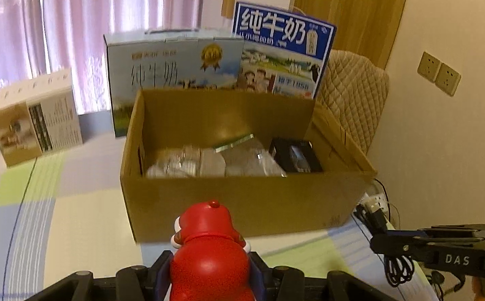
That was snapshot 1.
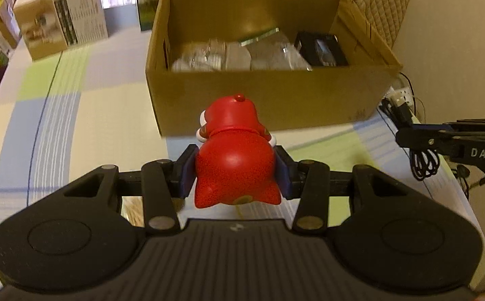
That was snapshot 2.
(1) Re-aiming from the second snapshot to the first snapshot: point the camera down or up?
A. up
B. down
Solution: A.
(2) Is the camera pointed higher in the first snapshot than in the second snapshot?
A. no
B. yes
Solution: B.
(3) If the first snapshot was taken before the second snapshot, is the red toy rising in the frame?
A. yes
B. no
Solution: A.
